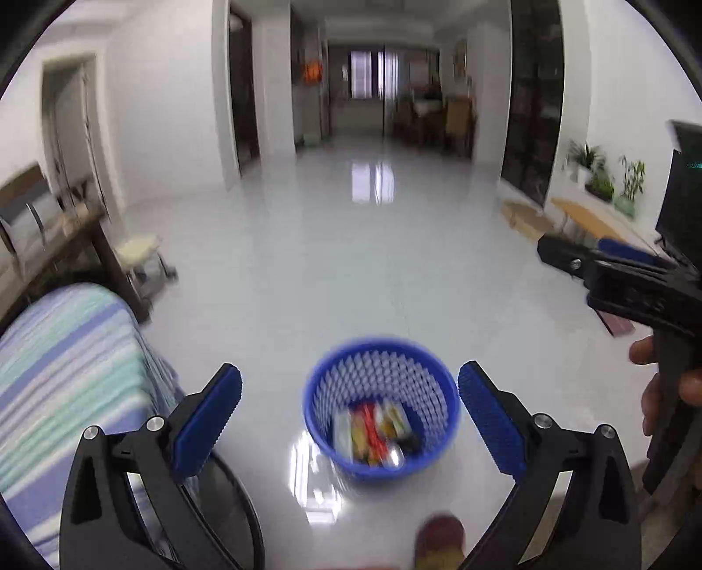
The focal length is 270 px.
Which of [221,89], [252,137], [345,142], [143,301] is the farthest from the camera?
[345,142]

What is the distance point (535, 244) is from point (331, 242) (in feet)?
4.013

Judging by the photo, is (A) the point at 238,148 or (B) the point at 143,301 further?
(A) the point at 238,148

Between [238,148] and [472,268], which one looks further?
[238,148]

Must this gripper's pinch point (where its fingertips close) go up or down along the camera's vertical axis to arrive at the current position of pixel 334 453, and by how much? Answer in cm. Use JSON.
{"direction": "down", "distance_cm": 18.7}

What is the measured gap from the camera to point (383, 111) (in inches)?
157.63

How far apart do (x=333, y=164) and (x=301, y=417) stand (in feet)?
8.726

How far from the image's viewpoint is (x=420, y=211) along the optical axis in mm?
1639

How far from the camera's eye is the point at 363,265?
3.742ft

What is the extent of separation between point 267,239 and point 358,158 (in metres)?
2.084

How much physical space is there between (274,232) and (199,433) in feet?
4.717

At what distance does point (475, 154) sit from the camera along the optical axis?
3021mm

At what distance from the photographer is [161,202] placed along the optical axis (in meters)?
2.051

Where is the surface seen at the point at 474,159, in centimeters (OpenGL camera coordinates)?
(173.5, 187.9, -316.0)

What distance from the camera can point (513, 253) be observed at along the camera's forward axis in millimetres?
1259

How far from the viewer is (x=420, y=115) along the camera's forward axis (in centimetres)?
296.1

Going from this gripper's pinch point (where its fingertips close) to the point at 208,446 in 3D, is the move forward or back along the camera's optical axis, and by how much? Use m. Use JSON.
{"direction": "back", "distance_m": 0.061}

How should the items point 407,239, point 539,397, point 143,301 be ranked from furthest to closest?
point 407,239
point 143,301
point 539,397

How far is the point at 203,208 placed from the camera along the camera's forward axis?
5.829 feet

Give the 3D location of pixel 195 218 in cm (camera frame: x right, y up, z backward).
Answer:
(-110.4, 53.8, -164.0)

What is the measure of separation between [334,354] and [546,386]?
0.691m

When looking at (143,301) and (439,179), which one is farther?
(439,179)

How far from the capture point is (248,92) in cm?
253.7

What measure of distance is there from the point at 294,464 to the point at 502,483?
50.2 cm

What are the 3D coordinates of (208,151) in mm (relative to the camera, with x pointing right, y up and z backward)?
(-1268, 1265, -1909)

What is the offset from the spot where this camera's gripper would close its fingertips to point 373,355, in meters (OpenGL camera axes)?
(0.044, -0.083, -0.368)

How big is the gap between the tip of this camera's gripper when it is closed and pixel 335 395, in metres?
0.418
